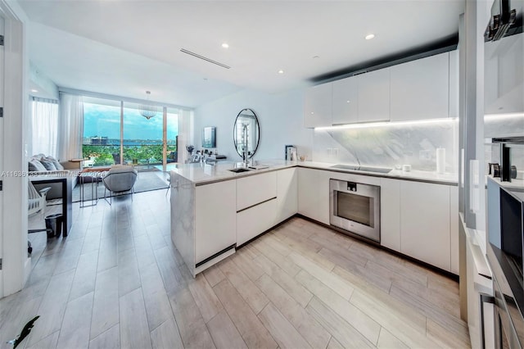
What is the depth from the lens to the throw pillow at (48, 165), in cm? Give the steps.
Edges: (44, 159), (53, 170)
Physical span parallel to the image plane ≈ 34.3 cm
Span in the image = √((53 - 44)² + (170 - 159)²) = 14 px
Focal length ≈ 180 px
Distance = focal length × physical span / span in the image = 180 × 34.3 / 14 = 441.0 cm
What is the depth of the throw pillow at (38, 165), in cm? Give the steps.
Edges: (29, 168), (46, 168)
Physical span parallel to the image plane ≈ 33.0 cm
Span in the image = 46 - 29 = 17 px
Distance = focal length × physical span / span in the image = 180 × 33.0 / 17 = 349.4 cm
